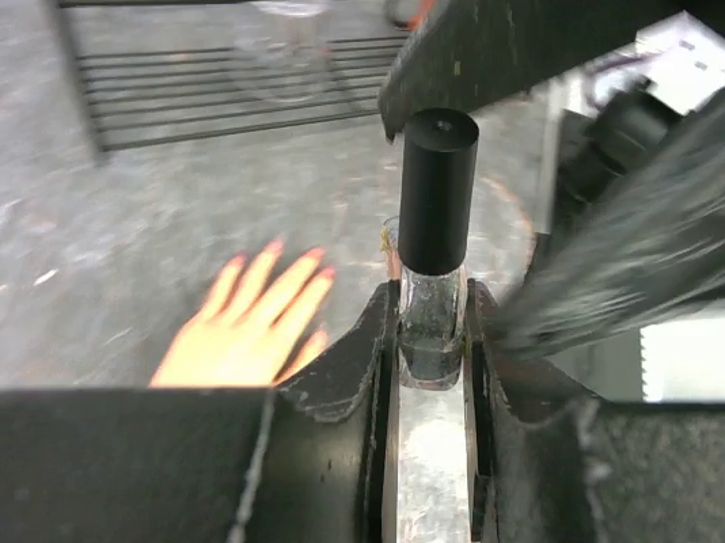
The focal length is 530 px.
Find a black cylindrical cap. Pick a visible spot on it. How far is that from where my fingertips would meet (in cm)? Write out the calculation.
Where the fingertips would meet: pixel (436, 295), depth ≈ 14.9 cm
Black cylindrical cap: pixel (441, 137), depth ≈ 10.0 cm
Forward = object depth − fingertip depth = 10.0 − 14.9 = -4.9 cm
Right of the fingertips ≈ 0.2 cm
Down from the fingertips ≈ -3.6 cm
Straight-line distance = √(forward² + right² + down²) = √((-4.9)² + 0.2² + (-3.6)²) = 6.1 cm
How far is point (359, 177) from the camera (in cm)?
48.3
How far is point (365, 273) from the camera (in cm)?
43.8
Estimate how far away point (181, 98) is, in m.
0.47
